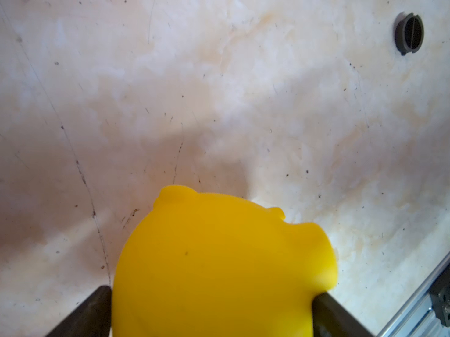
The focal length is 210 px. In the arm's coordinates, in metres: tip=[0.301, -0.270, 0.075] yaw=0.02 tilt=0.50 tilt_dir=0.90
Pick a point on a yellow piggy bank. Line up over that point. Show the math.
Yellow piggy bank: at (222, 273)
Where the gripper would land: (208, 296)
Error right in the image ≈ -0.001 m
Error up in the image ≈ 0.020 m
Image right, in the arm's axes = (cos(yaw), sin(yaw)) = (cos(0.02), sin(0.02)) = (1.000, 0.020)
Image up, in the arm's axes = (-sin(yaw), cos(yaw)) = (-0.020, 1.000)
Move = error right · image right + error up · image up = -0.001 · (1.000, 0.020) + 0.020 · (-0.020, 1.000) = (-0.001, 0.020) m
New position = tip + move = (0.301, -0.270) + (-0.001, 0.020) = (0.300, -0.250) m
Distance to move = √((-0.001)² + 0.020²) = 0.02002 m
Lined up already (within 0.02 m)? 0.02002 ≥ 0.02, so no
